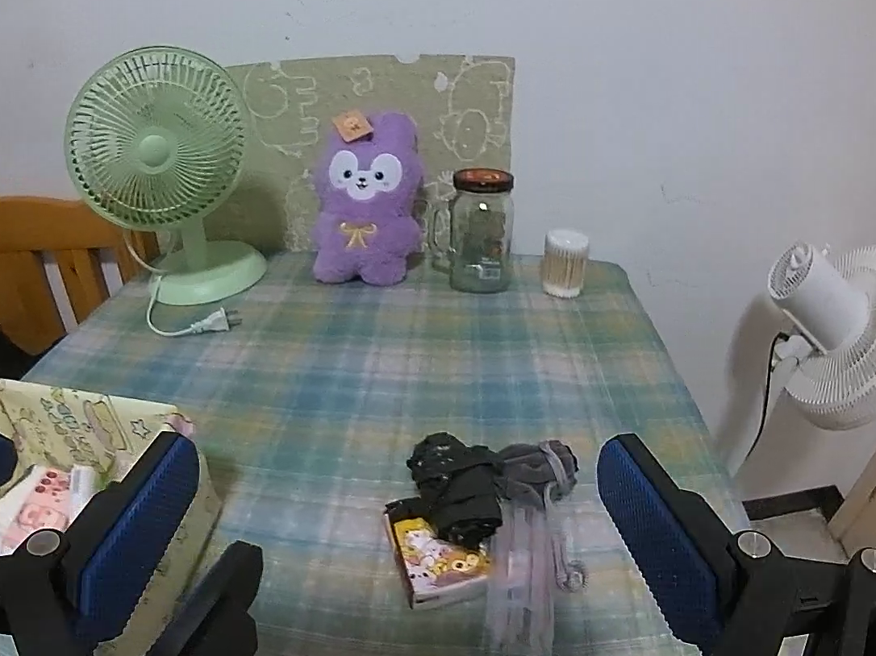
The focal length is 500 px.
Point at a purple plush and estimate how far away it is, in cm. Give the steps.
Pixel: (365, 202)
Edges: (364, 283), (368, 114)
Apparent size = √((368 − 364)² + (283 − 114)²) = 169 px
True size ≈ 21.9 cm
Depth = focal length × true size / apparent size = 500 × 21.9 / 169 = 64.8 cm
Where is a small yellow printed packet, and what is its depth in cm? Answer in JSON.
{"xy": [442, 560], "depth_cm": 26.3}
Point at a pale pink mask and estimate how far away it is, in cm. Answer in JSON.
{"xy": [523, 582], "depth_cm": 24.4}
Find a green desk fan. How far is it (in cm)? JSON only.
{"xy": [158, 169], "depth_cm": 47.4}
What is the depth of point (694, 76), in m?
0.546
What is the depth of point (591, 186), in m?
0.643
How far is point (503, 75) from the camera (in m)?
0.589
